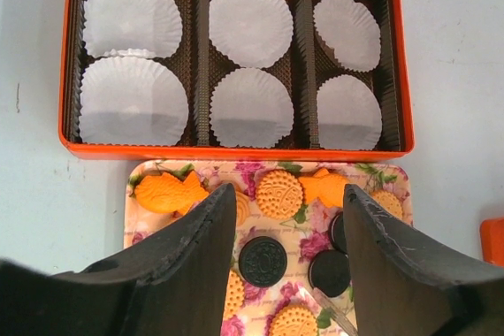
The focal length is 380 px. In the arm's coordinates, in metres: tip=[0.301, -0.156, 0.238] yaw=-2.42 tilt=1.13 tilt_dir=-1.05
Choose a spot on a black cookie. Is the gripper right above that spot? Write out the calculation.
Black cookie: pixel (263, 260)
Spot straight below the gripper: (199, 212)
Error right in the picture ≈ 0.059 m
Error up in the picture ≈ -0.044 m
Picture right, in the arm's axes = (cos(yaw), sin(yaw)) = (cos(-2.42), sin(-2.42)) = (-0.751, -0.661)
Picture up, in the arm's axes = (-sin(yaw), cos(yaw)) = (0.661, -0.751)
Move = error right × picture right + error up × picture up = 0.059 × (-0.751, -0.661) + (-0.044) × (0.661, -0.751) = (-0.073, -0.006) m
New position = tip + move = (0.301, -0.156) + (-0.073, -0.006) = (0.228, -0.162) m
Distance to move = √((-0.073)² + (-0.006)²) = 0.073 m
Lined up (within 0.02 m)? 0.073 ≥ 0.02, so no
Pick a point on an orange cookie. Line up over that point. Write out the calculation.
Orange cookie: pixel (278, 189)
Spot straight below the gripper: (199, 212)
Error right in the picture ≈ 0.074 m
Error up in the picture ≈ 0.022 m
Picture right, in the arm's axes = (cos(yaw), sin(yaw)) = (cos(-2.42), sin(-2.42)) = (-0.751, -0.661)
Picture up, in the arm's axes = (-sin(yaw), cos(yaw)) = (0.661, -0.751)
Move = error right × picture right + error up × picture up = 0.074 × (-0.751, -0.661) + 0.022 × (0.661, -0.751) = (-0.041, -0.065) m
New position = tip + move = (0.301, -0.156) + (-0.041, -0.065) = (0.260, -0.221) m
Distance to move = √((-0.041)² + (-0.065)²) = 0.077 m
Lined up to begin with (within 0.02 m)? 0.077 ≥ 0.02, so no
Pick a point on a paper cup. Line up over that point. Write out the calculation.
Paper cup: pixel (133, 18)
Spot straight below the gripper: (199, 212)
Error right in the picture ≈ -0.071 m
Error up in the picture ≈ 0.178 m
Picture right, in the arm's axes = (cos(yaw), sin(yaw)) = (cos(-2.42), sin(-2.42)) = (-0.751, -0.661)
Picture up, in the arm's axes = (-sin(yaw), cos(yaw)) = (0.661, -0.751)
Move = error right × picture right + error up × picture up = -0.071 × (-0.751, -0.661) + 0.178 × (0.661, -0.751) = (0.171, -0.087) m
New position = tip + move = (0.301, -0.156) + (0.171, -0.087) = (0.472, -0.243) m
Distance to move = √(0.171² + (-0.087)²) = 0.192 m
Lined up to begin with (within 0.02 m)? 0.192 ≥ 0.02, so no
